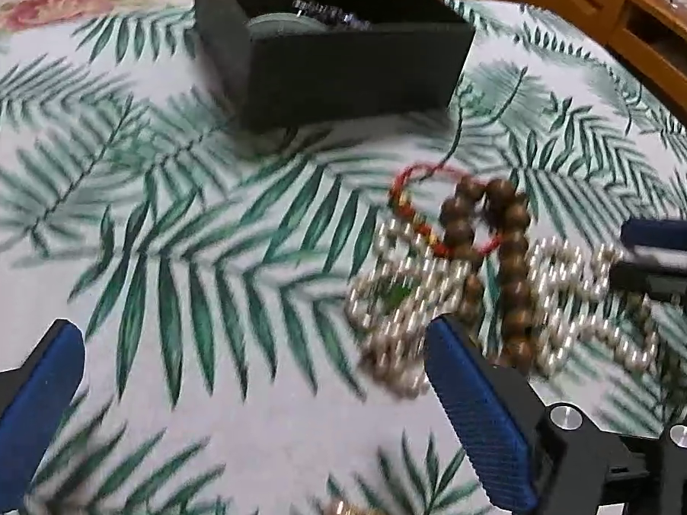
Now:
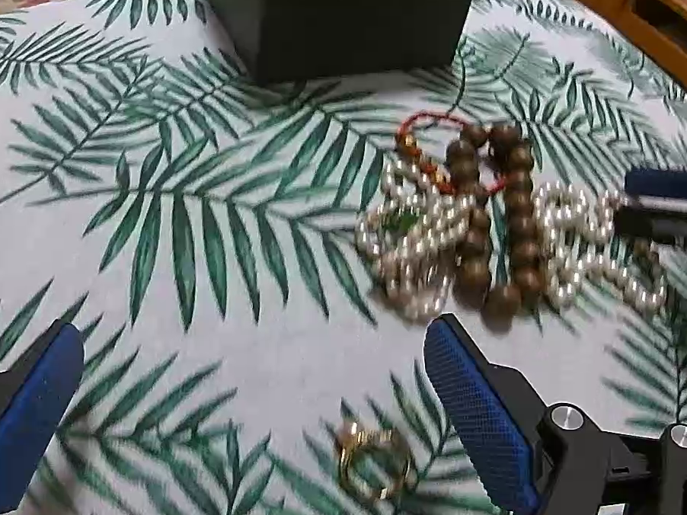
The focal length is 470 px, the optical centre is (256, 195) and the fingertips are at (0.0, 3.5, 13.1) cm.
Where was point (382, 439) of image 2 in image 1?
out of view
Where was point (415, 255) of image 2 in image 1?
[406, 332]
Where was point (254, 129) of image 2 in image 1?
[243, 183]
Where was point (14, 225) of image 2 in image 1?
out of view
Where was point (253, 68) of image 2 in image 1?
[242, 112]
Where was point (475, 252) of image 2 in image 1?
[467, 323]
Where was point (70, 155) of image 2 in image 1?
[53, 209]
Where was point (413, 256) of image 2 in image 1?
[404, 333]
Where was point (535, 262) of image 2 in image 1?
[528, 331]
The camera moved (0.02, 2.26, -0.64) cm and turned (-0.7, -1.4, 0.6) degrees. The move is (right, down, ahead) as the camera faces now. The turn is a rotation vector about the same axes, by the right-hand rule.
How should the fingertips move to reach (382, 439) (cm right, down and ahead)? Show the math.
In image 1: out of view, so can't triangulate
Depth by eye ≈ 12.4 cm
Right of the camera ≈ 3.8 cm
Down from the camera ≈ 7.3 cm
Offset = (right, down, depth) - fingertips = (3.8, 7.3, 12.4) - (0.0, 3.5, 13.1) = (3.8, 3.8, -0.7) cm
Between the fingers? no
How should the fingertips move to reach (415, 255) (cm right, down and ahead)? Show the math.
In image 1: (406, 332)
Lens distortion: too large to triangulate
Depth by eye ≈ 15.0 cm
Right of the camera ≈ 5.3 cm
Down from the camera ≈ 2.0 cm
Offset = (right, down, depth) - fingertips = (5.3, 2.0, 15.0) - (0.0, 3.5, 13.1) = (5.3, -1.5, 1.9) cm
Between the fingers? no
